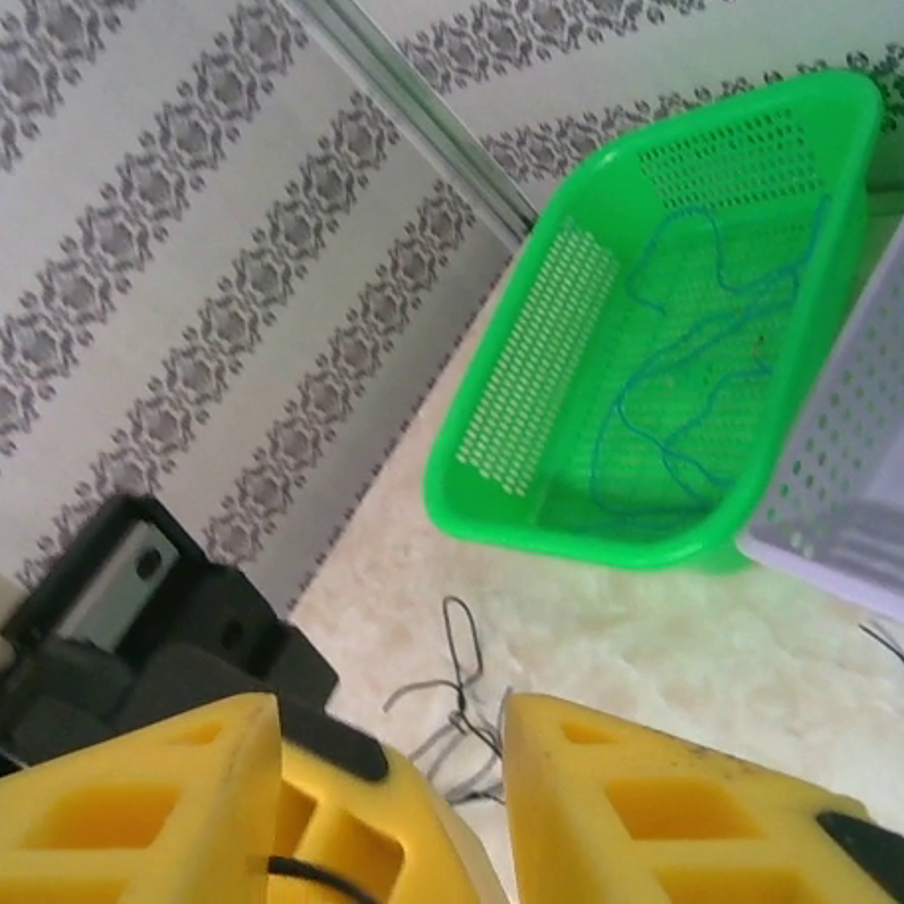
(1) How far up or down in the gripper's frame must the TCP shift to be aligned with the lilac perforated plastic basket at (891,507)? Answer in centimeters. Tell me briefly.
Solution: Go 15.2 cm down.
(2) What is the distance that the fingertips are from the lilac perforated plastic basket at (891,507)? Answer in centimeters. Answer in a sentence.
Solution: The distance separating the lilac perforated plastic basket from the fingertips is 44.3 cm.
